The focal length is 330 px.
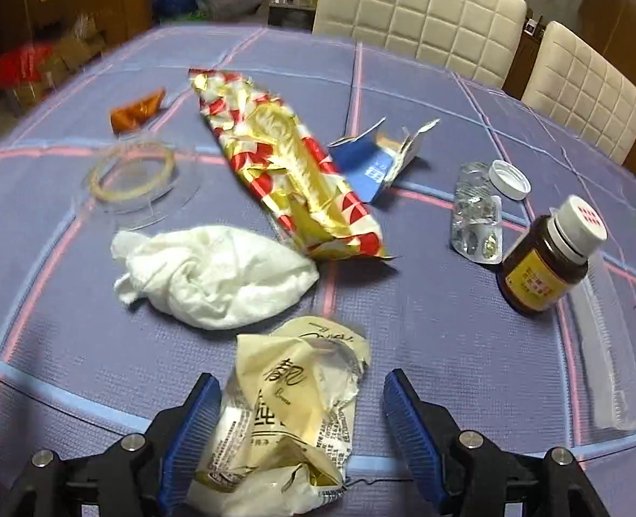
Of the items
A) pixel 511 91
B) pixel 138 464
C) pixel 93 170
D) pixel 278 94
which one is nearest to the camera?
pixel 138 464

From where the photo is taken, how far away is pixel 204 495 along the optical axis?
0.080 metres

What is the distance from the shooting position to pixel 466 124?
31.6cm

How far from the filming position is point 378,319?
6.00 inches

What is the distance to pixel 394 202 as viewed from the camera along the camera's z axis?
20.6 cm

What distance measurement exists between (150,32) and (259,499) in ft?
2.070

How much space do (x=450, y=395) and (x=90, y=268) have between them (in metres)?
0.189

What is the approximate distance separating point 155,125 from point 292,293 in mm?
186

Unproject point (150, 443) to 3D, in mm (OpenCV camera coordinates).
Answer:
(-43, 46, 66)

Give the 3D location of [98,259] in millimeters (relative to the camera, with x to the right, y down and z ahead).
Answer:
(-114, -2, 146)

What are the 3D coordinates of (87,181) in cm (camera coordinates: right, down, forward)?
(-15.2, -5.6, 17.8)

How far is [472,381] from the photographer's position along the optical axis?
5.50 inches

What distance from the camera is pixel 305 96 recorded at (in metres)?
0.281

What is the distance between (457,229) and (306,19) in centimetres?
331.8

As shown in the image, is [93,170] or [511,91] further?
[511,91]

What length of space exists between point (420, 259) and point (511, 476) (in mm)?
132

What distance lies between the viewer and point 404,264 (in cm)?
17.6

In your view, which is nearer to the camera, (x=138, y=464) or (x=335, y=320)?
(x=138, y=464)

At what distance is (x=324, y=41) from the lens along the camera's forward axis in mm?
417

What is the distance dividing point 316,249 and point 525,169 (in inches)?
10.75

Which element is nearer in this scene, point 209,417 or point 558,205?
point 209,417

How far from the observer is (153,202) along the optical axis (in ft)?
0.572

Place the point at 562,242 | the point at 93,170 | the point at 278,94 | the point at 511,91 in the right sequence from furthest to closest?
the point at 511,91 → the point at 278,94 → the point at 93,170 → the point at 562,242
